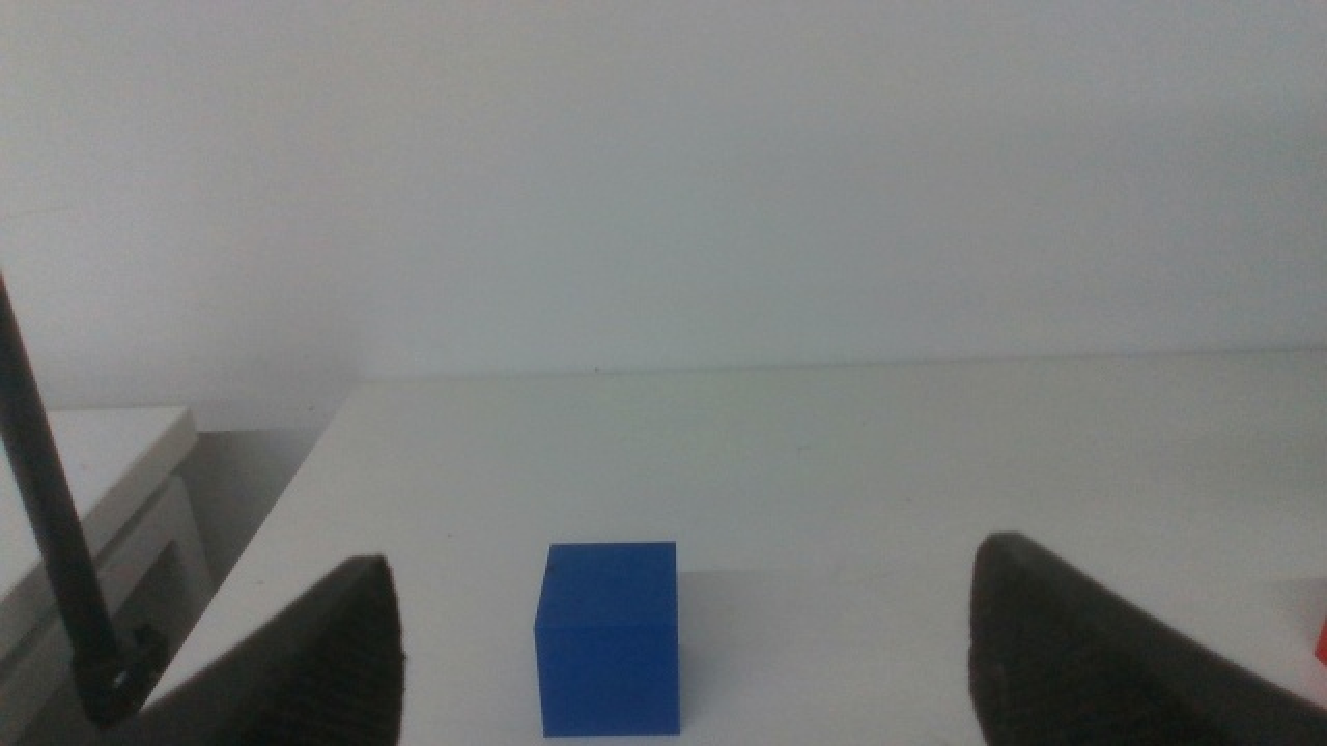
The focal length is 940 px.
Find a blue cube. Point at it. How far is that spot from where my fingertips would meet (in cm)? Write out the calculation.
Where the fingertips would meet: pixel (693, 616), depth ~ 11.9 cm
Blue cube: pixel (612, 637), depth ~ 32.0 cm
Forward = object depth - fingertip depth = 32.0 - 11.9 = 20.1 cm
Right of the fingertips ~ -2.1 cm
Down from the fingertips ~ 5.9 cm
Total distance = sqrt(forward**2 + right**2 + down**2) = sqrt(20.1**2 + (-2.1)**2 + 5.9**2) = 21.1 cm
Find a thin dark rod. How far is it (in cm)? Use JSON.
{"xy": [50, 517], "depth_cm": 40.7}
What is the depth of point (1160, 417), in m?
0.564
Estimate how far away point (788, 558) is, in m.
0.449
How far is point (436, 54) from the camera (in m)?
0.562
